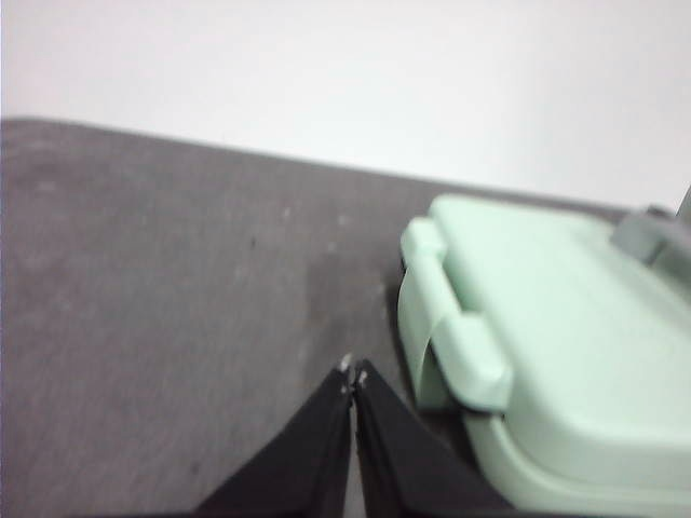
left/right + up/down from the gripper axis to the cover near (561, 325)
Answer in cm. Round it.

11 centimetres to the right / 6 centimetres down

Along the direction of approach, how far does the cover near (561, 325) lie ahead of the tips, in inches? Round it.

around 5 inches

